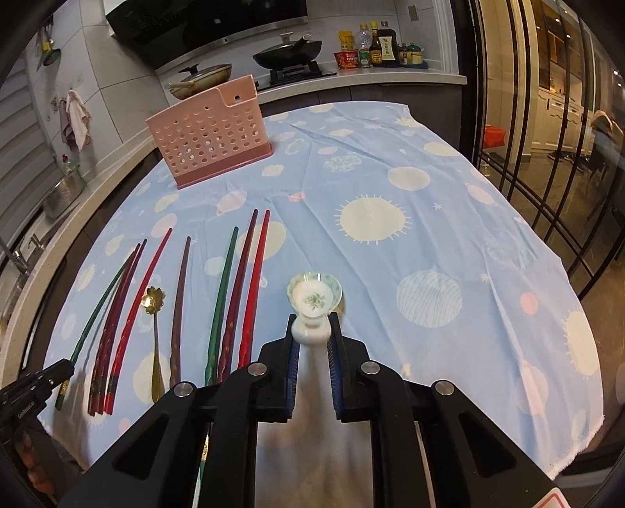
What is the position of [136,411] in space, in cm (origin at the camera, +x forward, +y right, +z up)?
(12.7, -14.3, -11.9)

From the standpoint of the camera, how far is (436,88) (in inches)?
27.44

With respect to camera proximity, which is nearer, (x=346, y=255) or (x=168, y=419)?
(x=168, y=419)

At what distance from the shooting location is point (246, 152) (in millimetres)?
361

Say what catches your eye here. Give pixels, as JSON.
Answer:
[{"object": "white ceramic spoon", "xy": [314, 297]}]

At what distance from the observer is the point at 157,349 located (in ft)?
0.540

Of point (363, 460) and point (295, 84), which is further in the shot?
point (295, 84)

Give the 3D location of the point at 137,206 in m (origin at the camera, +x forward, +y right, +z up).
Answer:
(0.377, -0.349, 0.110)

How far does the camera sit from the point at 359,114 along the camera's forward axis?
1.505ft

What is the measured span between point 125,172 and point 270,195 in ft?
2.211

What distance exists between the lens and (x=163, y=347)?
0.542 feet

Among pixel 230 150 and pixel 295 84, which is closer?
pixel 230 150

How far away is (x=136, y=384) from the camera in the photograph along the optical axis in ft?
0.471

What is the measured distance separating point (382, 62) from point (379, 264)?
123.1 centimetres

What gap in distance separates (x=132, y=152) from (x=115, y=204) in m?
0.305

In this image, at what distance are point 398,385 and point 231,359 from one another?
0.124 metres

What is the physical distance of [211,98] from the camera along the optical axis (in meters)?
0.276

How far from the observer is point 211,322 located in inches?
6.90
